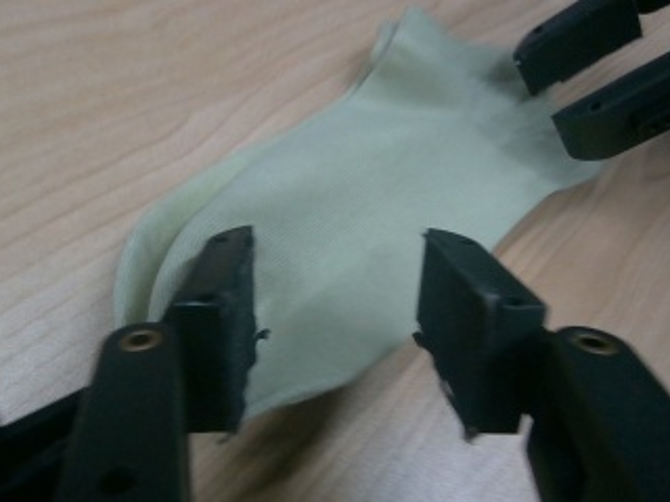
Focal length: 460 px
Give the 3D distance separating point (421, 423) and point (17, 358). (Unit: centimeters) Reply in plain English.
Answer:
It's about 10.2 centimetres.
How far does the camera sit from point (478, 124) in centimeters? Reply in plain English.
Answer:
Looks like 17.8 centimetres.
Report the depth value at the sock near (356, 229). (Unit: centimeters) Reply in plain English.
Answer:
It's 12.9 centimetres away.
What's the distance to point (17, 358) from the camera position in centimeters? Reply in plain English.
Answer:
Estimated at 10.3 centimetres.
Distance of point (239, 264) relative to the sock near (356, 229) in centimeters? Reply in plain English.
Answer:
Roughly 5.1 centimetres.
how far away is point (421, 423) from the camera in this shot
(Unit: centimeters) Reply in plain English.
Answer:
Maybe 12.1 centimetres.
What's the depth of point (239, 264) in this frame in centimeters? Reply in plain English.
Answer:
About 8.4 centimetres.
